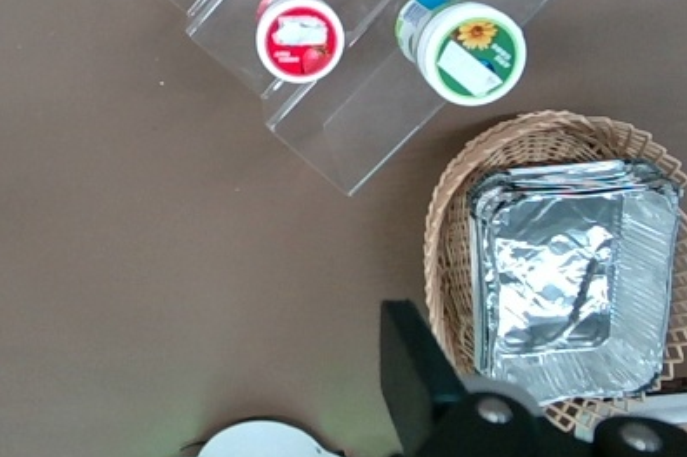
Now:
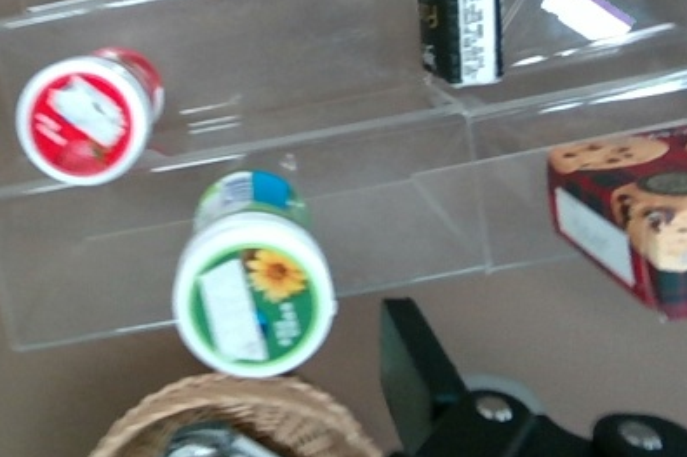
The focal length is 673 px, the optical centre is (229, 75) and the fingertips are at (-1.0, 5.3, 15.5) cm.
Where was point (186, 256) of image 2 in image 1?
[422, 59]
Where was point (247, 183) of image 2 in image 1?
[416, 5]
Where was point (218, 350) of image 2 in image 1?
[474, 94]
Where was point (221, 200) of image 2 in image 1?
[411, 24]
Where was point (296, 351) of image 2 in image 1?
[516, 66]
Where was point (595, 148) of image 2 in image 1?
out of view
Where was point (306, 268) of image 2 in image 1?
[491, 18]
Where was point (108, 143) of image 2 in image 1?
[323, 40]
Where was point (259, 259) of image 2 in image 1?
[462, 32]
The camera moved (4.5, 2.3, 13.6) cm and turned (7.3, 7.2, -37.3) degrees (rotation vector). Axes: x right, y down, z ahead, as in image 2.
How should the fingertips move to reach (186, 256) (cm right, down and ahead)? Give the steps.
In image 1: (422, 59)
Lens distortion: small
Without the rotation = (422, 59) rotated by (-7.3, -7.2, 37.3) degrees = (285, 231)
Shift in x = 285 - 186 = 99 px
Pixels from centre = 285 - 229 = 56 px
Depth = (focal length · move right - pixels from centre · move ahead) / shift = (673 · 4.5 - 56 · 13.6) / 99 = (3028.5 - 761.6) / 99 = 2266.9 / 99 = 22.9 cm
Right of the camera = (x - centre x) · depth / focal length = (186 - 229) · 22.9 / 673 = -1.5 cm
Down from the camera = (y - centre y) · depth / focal length = (256 - 75) · 22.9 / 673 = 6.2 cm
From the fingertips = (right, down, depth) - fingertips = (-1.5, 6.2, 22.9) - (-1.0, 5.3, 15.5) = (-0.5, 0.9, 7.4) cm
Between the fingers? no
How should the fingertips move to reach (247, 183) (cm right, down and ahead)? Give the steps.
In image 1: (416, 5)
Lens distortion: small
Without the rotation = (416, 5) rotated by (-7.3, -7.2, 37.3) degrees = (311, 184)
Shift in x = 311 - 247 = 64 px
Pixels from centre = 311 - 229 = 82 px
Depth = (focal length · move right - pixels from centre · move ahead) / shift = (673 · 4.5 - 82 · 13.6) / 64 = (3028.5 - 1115.2) / 64 = 1913.3 / 64 = 29.9 cm
Right of the camera = (x - centre x) · depth / focal length = (247 - 229) · 29.9 / 673 = 0.8 cm
Down from the camera = (y - centre y) · depth / focal length = (183 - 75) · 29.9 / 673 = 4.8 cm
From the fingertips = (right, down, depth) - fingertips = (0.8, 4.8, 29.9) - (-1.0, 5.3, 15.5) = (1.8, -0.5, 14.4) cm
Between the fingers? no
